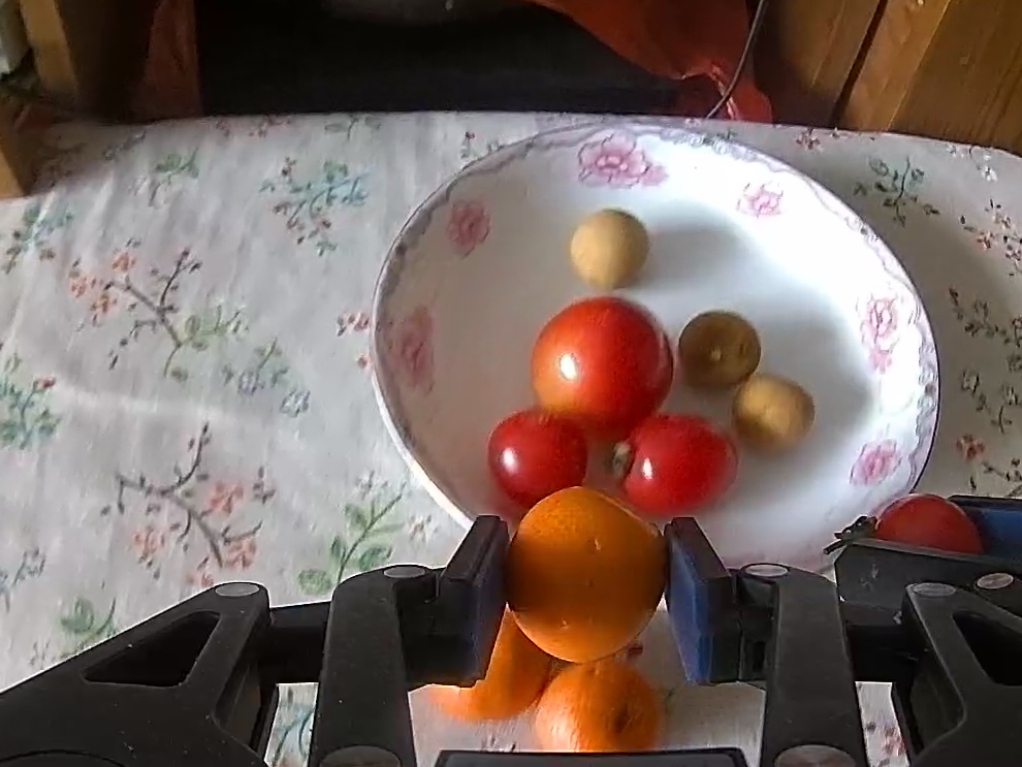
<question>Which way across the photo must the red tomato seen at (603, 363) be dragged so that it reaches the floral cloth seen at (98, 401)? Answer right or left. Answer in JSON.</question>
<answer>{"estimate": "left"}</answer>
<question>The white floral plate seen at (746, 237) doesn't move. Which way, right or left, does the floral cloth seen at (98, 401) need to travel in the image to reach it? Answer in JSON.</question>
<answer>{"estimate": "right"}</answer>
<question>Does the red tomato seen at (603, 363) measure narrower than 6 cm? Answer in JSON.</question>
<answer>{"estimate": true}</answer>
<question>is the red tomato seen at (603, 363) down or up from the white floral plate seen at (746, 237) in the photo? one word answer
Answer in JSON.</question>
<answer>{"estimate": "down"}</answer>
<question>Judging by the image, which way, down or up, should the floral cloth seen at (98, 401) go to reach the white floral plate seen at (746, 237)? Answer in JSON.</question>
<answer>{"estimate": "up"}</answer>
